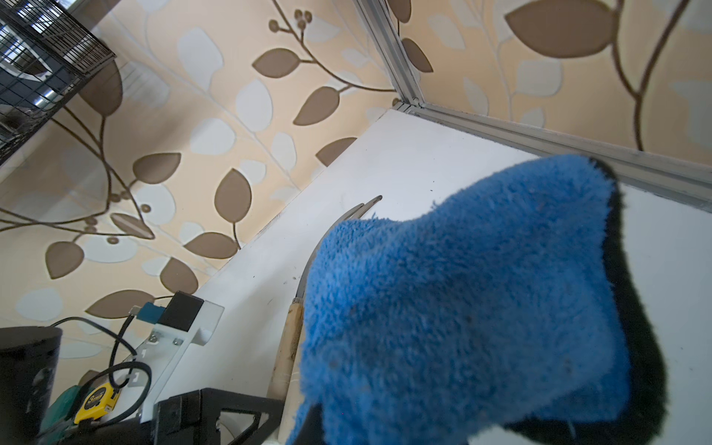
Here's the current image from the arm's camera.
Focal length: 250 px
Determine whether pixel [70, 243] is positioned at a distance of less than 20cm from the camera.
No.
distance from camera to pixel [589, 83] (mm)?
About 256mm.
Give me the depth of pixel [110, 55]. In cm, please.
About 37.6cm.
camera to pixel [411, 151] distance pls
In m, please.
About 0.417m.
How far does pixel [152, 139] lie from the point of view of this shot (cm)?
About 44.9cm.
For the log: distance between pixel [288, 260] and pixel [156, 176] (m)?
About 0.303m.
